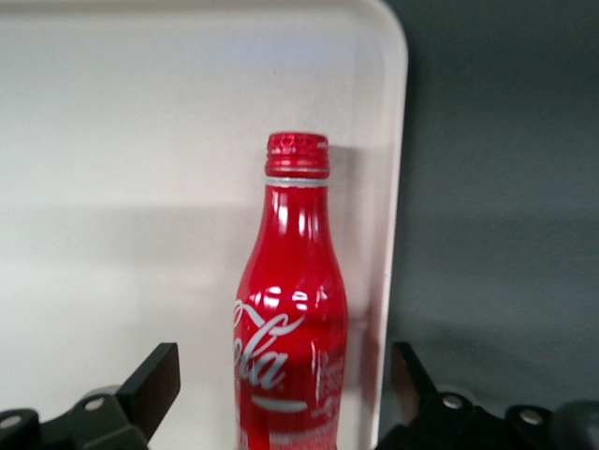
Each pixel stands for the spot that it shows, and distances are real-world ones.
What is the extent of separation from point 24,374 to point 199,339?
127 millimetres

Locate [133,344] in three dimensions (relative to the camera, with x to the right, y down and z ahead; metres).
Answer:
(-0.104, 0.073, 0.219)

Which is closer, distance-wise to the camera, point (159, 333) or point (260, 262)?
point (260, 262)

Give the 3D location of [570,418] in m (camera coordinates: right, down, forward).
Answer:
(0.139, 0.101, 0.186)

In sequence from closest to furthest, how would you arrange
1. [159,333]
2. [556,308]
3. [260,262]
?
1. [260,262]
2. [556,308]
3. [159,333]

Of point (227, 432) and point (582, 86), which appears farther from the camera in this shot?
point (227, 432)

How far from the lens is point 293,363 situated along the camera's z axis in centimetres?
15.3

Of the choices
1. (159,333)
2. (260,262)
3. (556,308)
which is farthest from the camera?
(159,333)

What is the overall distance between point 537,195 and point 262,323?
0.146 m

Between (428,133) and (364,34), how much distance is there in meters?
0.059

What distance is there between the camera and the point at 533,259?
18.0 centimetres

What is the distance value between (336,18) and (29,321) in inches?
10.13

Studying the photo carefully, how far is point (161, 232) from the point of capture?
207mm

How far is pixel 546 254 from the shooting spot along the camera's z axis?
0.179m

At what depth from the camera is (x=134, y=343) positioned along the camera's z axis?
0.717ft

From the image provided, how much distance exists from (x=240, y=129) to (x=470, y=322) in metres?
0.159

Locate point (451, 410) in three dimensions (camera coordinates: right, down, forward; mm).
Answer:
(38, 47, 92)

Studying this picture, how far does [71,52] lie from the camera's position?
0.203m

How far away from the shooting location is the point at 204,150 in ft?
0.651

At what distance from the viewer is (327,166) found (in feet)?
0.533

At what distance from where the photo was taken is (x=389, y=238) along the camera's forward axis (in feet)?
0.611

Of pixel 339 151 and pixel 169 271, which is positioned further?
pixel 169 271

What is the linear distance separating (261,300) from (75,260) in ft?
0.450
